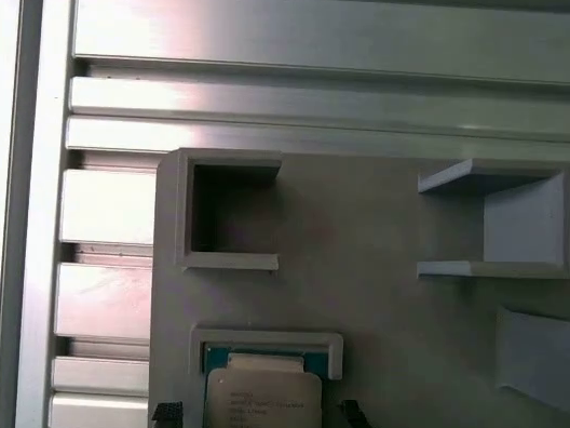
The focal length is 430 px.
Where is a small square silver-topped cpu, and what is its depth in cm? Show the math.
Pixel: (262, 414)
Opposite edges: (205, 421), (320, 427)
Size in the image = sqrt((320 - 205)^2 + (427 - 421)^2) = 115 px
Real size: about 4.2 cm
Depth = focal length * real size / size in the image = 430 * 4.2 / 115 = 15.7 cm
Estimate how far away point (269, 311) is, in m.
0.17
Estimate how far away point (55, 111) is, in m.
0.18
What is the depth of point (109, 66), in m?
0.19
